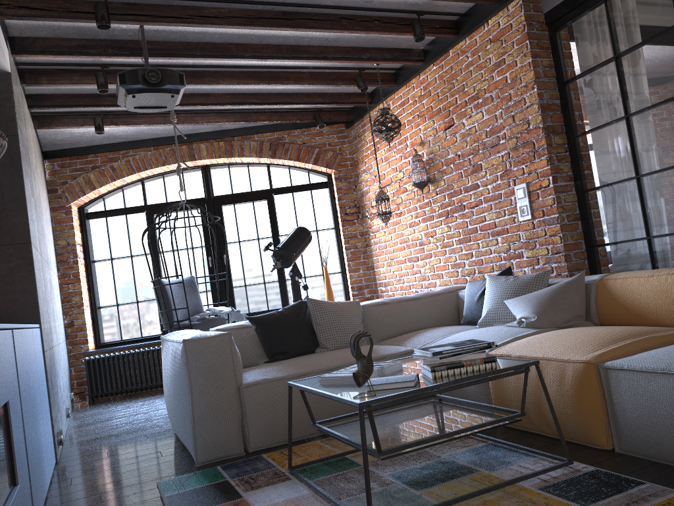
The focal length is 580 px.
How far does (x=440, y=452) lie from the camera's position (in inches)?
101

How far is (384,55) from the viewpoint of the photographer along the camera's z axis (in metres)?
4.89

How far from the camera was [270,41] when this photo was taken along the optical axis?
176 inches

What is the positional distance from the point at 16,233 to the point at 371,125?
10.7 ft

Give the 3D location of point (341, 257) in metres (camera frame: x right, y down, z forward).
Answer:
(0.05, 0.01, 6.78)

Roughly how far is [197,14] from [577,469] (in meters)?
3.37

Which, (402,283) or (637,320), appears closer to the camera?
(637,320)

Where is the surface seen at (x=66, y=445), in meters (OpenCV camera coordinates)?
(-1.87, 1.30, 4.03)

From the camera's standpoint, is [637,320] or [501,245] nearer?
[637,320]

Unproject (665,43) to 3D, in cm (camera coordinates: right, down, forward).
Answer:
(185, -120, 328)

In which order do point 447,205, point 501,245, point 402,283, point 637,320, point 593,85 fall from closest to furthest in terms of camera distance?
1. point 637,320
2. point 593,85
3. point 501,245
4. point 447,205
5. point 402,283

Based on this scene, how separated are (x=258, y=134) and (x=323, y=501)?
504 centimetres

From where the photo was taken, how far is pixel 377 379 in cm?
216

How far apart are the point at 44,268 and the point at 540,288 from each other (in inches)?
139

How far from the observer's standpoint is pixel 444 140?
498 cm

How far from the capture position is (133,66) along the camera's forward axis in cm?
451

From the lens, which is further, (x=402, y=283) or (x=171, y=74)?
(x=402, y=283)

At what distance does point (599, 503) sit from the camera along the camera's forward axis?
1810mm

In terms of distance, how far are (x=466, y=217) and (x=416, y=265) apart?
95 centimetres

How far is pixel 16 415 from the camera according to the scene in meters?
2.21

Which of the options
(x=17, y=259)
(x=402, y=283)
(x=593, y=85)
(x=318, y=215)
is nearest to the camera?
(x=17, y=259)

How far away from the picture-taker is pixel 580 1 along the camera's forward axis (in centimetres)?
374

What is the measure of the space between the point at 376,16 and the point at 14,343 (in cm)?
328
